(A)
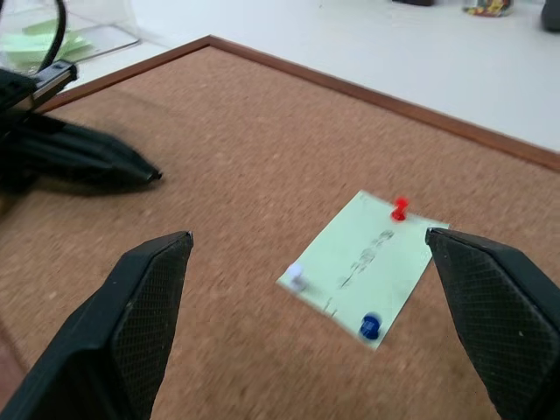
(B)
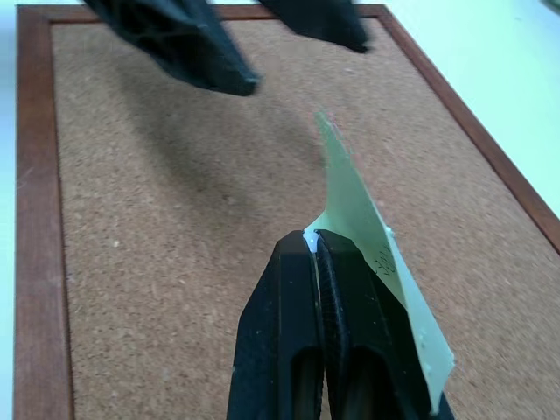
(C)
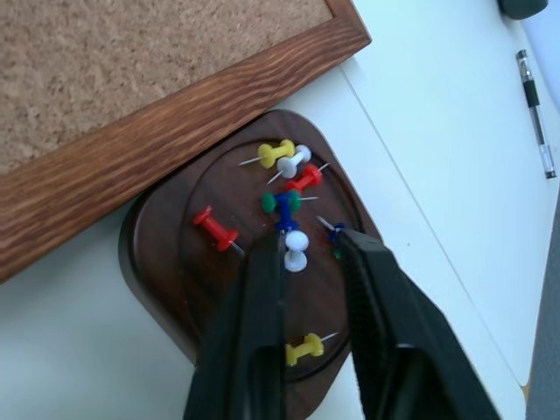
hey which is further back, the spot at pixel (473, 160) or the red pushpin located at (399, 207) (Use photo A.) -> My answer is the spot at pixel (473, 160).
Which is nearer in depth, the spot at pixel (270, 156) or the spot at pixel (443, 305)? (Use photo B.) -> It's the spot at pixel (443, 305).
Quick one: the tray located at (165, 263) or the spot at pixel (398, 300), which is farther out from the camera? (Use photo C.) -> That's the tray located at (165, 263).
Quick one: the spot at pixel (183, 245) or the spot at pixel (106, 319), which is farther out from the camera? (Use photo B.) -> It would be the spot at pixel (183, 245).
